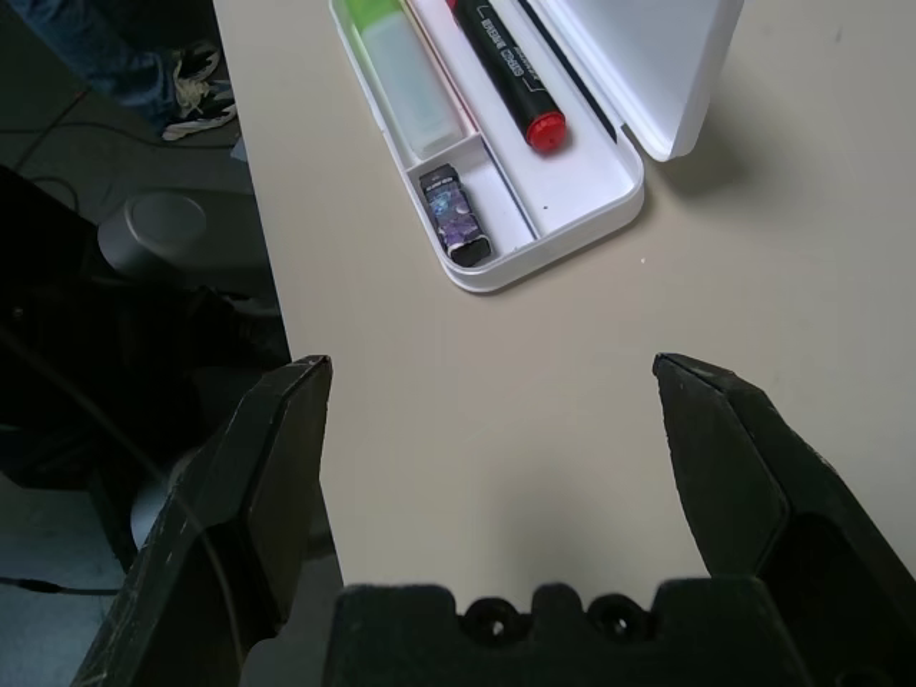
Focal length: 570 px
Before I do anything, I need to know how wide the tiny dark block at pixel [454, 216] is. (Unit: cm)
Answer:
Approximately 1.7 cm.
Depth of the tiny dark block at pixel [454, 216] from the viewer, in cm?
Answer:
Somewhere near 22.8 cm.
